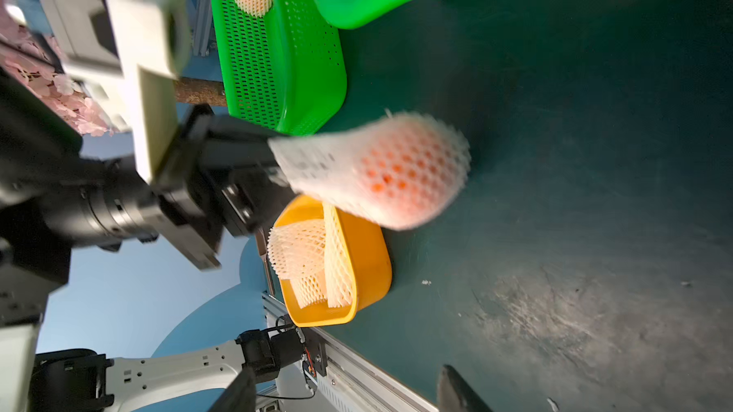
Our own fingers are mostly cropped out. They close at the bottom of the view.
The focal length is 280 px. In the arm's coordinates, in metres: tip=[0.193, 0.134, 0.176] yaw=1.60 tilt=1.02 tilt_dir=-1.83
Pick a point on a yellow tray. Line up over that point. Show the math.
Yellow tray: at (362, 236)
Where the gripper would land: (559, 278)
Offset right in the picture: about -0.171 m
Offset up in the picture: about -0.003 m
Picture right, in the arm's axes = (cos(yaw), sin(yaw)) = (cos(1.60), sin(1.60)) = (-0.029, 1.000)
Picture up, in the arm's axes = (-sin(yaw), cos(yaw)) = (-1.000, -0.029)
Move = offset right * picture right + offset up * picture up = -0.171 * (-0.029, 1.000) + (-0.003) * (-1.000, -0.029) = (0.008, -0.171) m
New position = tip + move = (0.193, 0.134) + (0.008, -0.171) = (0.201, -0.037) m
Length of the move = sqrt(0.008^2 + (-0.171)^2) = 0.171 m
Lined up to begin with (within 0.02 m)? 0.171 >= 0.02, so no
